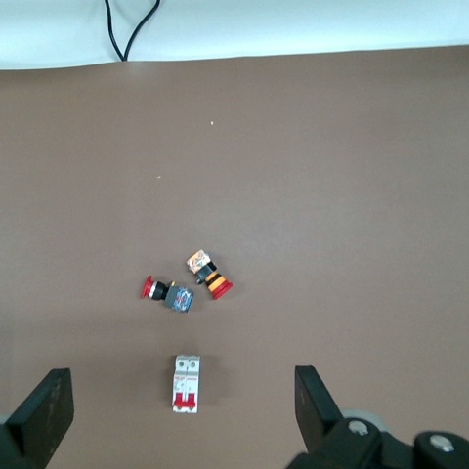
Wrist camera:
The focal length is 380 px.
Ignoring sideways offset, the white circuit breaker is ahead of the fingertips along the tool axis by 15.0 inches.
